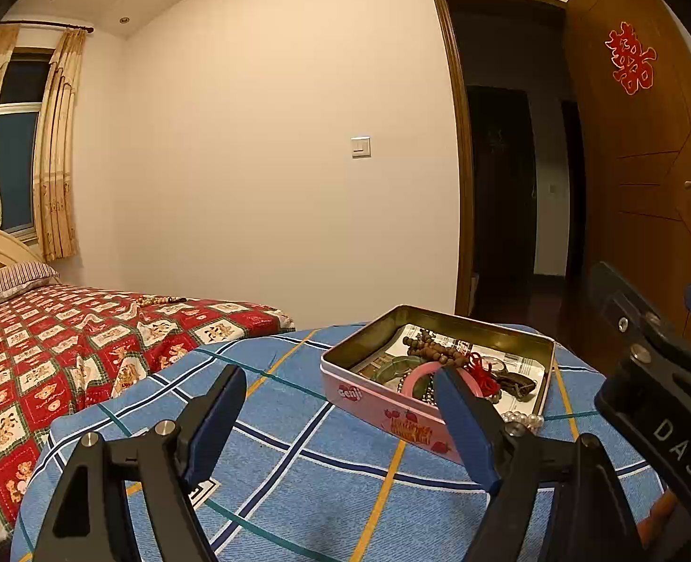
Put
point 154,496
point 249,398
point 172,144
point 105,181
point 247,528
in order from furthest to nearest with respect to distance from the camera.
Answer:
point 105,181
point 172,144
point 249,398
point 247,528
point 154,496

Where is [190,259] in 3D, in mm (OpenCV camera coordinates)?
(-930, -133, 1572)

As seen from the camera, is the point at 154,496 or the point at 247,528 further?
the point at 247,528

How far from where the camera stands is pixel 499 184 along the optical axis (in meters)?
2.40

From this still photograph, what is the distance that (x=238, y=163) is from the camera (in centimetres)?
134.4

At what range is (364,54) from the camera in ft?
3.47

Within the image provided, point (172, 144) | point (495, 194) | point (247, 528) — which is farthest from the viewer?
point (495, 194)

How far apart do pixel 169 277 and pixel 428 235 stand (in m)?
1.58

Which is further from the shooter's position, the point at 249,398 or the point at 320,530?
the point at 249,398

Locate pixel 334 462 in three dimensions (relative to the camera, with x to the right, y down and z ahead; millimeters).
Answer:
(-7, 135, 187)

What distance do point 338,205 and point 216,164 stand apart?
72.3cm

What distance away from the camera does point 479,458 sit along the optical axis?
0.212ft

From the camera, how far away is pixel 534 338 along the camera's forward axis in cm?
25.1

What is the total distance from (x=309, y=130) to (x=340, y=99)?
207 millimetres

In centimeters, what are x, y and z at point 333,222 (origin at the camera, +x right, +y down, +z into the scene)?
(-5.5, -27.1, 132.3)

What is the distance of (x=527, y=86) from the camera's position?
6.593ft

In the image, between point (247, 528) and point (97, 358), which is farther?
point (97, 358)

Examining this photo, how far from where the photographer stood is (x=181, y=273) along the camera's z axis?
161.6cm

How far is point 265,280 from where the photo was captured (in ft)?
4.87

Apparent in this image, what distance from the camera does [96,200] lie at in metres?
1.48

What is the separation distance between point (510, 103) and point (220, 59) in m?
2.57

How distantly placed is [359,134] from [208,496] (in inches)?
52.20

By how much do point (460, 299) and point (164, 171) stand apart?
1.83m
